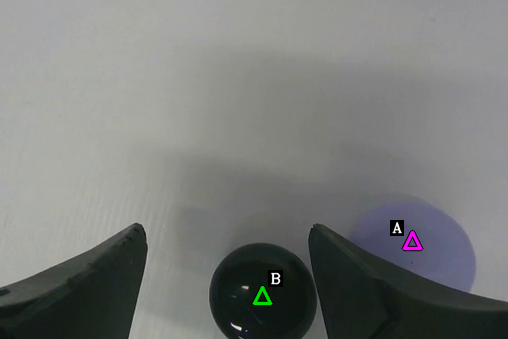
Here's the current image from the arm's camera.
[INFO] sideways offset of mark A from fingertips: right by 74 millimeters
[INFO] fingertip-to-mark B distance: 33 millimeters
